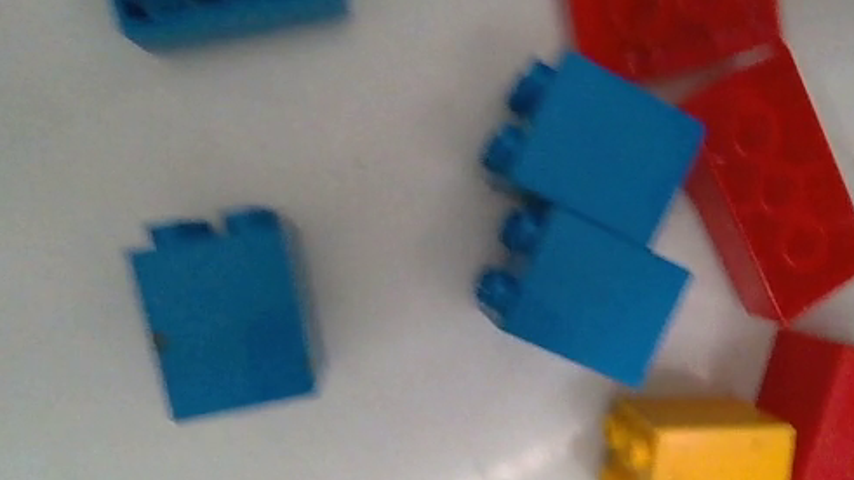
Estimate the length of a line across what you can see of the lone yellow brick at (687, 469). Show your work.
Physical span ≈ 5.0 cm
Opposite edges: (602, 468), (790, 472)
Span in pixels = sqrt((790 - 602)^2 + (472 - 468)^2) = 188 px
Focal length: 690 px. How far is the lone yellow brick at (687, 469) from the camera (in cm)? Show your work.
Depth = focal length * physical span / span in pixels = 690 * 5.0 / 188 = 18.4 cm
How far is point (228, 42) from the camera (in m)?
0.165
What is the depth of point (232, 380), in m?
0.149
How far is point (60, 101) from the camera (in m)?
0.160
